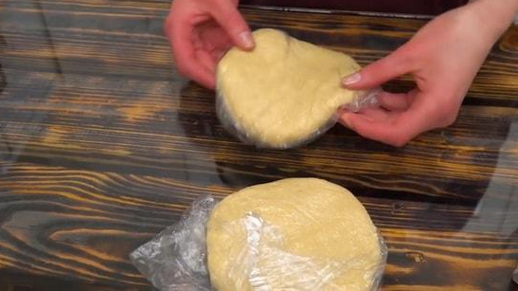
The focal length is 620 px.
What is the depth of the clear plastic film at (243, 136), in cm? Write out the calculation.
Edges: (215, 109), (375, 102)
Actual size ≈ 20.9 cm
Size in pixels = √((375 − 215)² + (109 − 102)²) = 160 px
Depth = focal length × actual size ÷ size in pixels = 620 × 20.9 ÷ 160 = 81.0 cm
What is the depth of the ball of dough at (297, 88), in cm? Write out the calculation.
Edges: (215, 93), (362, 93)
Actual size ≈ 19.6 cm
Size in pixels = 362 − 215 = 147 px
Depth = focal length × actual size ÷ size in pixels = 620 × 19.6 ÷ 147 = 82.7 cm
